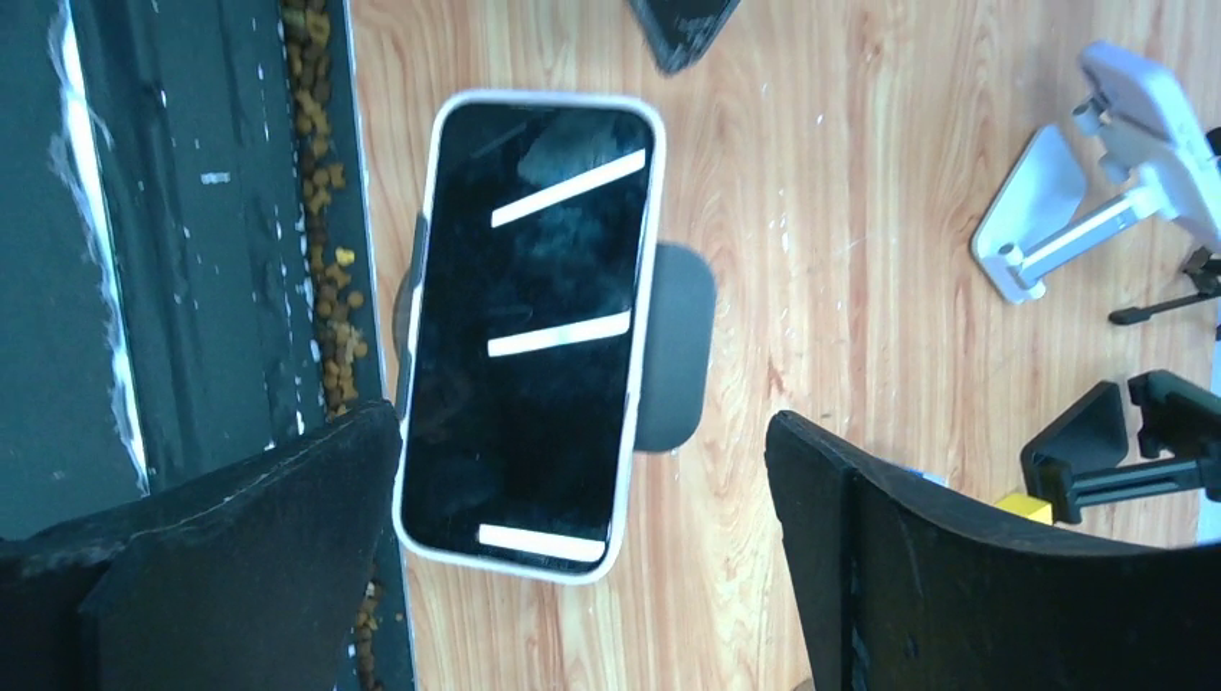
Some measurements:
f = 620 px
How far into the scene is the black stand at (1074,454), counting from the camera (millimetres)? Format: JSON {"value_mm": 446}
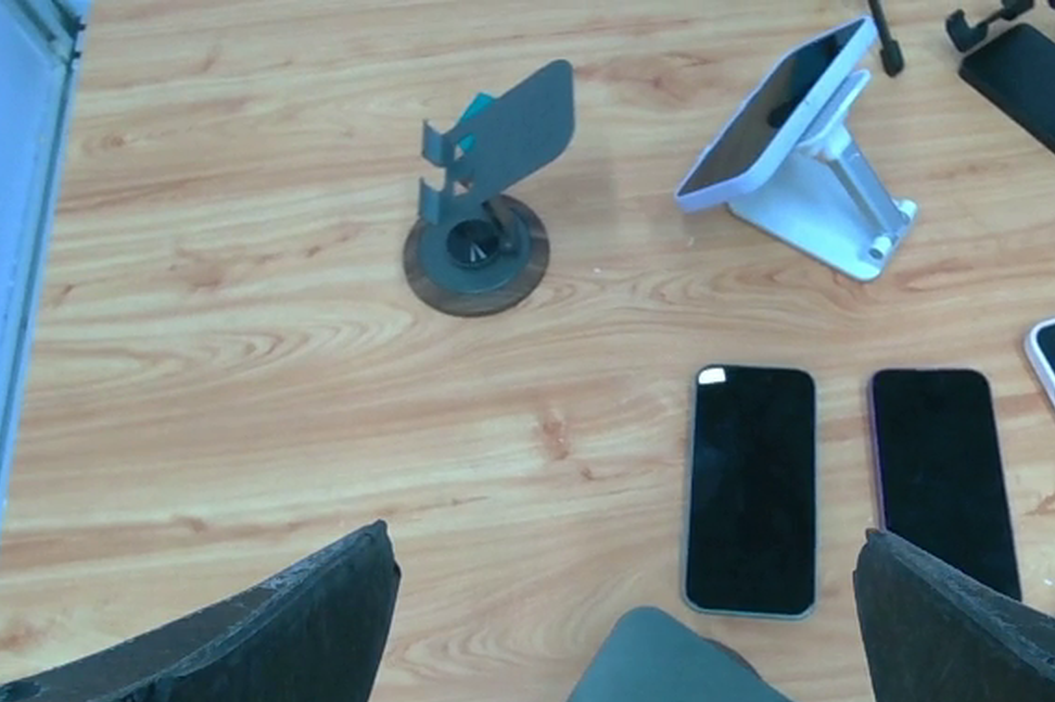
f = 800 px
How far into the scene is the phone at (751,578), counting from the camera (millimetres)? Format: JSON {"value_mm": 430}
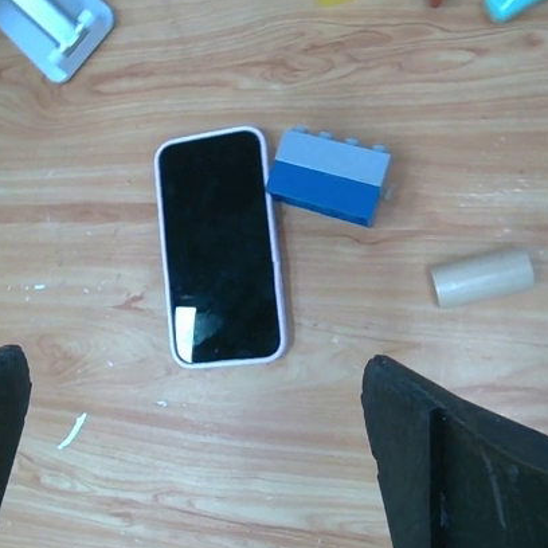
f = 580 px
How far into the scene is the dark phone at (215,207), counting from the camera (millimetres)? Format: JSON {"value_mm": 371}
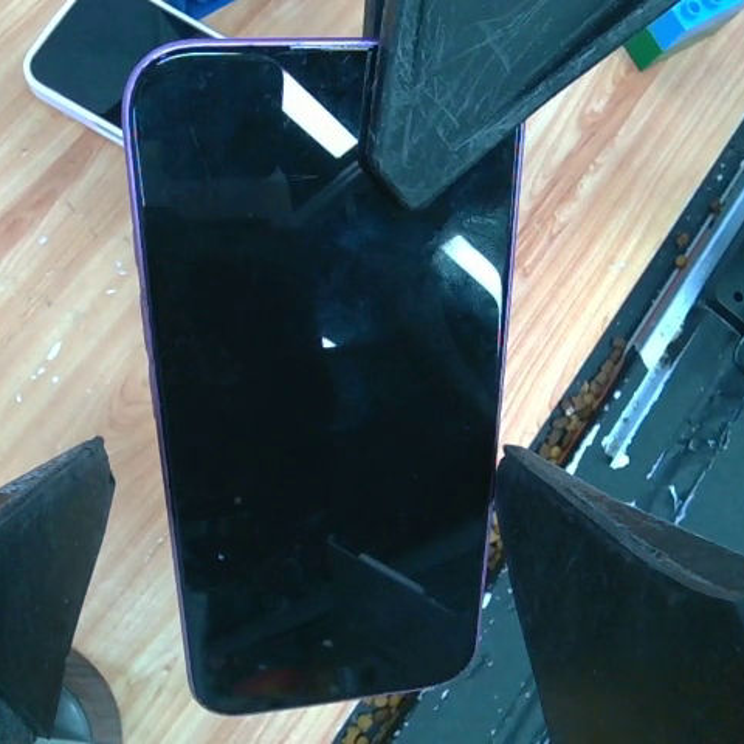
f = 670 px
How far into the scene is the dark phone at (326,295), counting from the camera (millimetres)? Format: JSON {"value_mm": 124}
